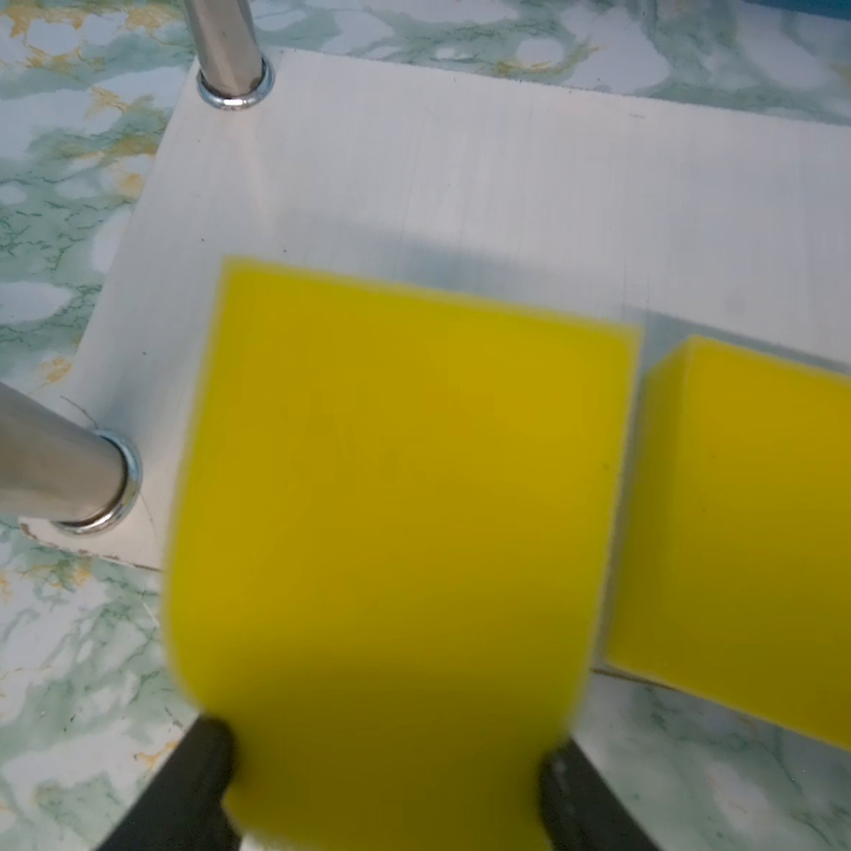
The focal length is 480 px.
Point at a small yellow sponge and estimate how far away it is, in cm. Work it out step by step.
Position in the image: (398, 492)
Opposite edges: (173, 541), (598, 610)
Size in pixels = √((598 − 173)² + (610 − 541)²) = 431 px
Actual size ≈ 6.7 cm
Distance from the camera = focal length × actual size / size in pixels = 480 × 6.7 / 431 = 7.5 cm
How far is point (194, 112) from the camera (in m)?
0.192
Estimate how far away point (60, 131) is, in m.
0.277
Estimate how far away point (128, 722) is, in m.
0.189
